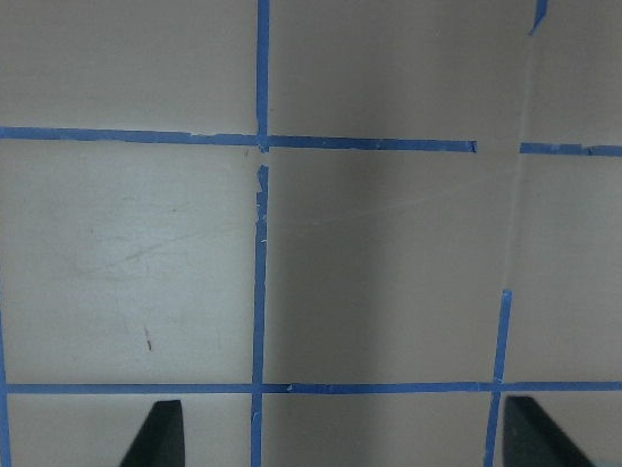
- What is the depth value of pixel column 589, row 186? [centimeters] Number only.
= 49.6
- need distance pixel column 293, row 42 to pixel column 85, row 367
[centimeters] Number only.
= 35.3
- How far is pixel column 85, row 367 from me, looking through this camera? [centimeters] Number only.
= 50.1
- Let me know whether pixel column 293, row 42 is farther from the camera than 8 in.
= yes
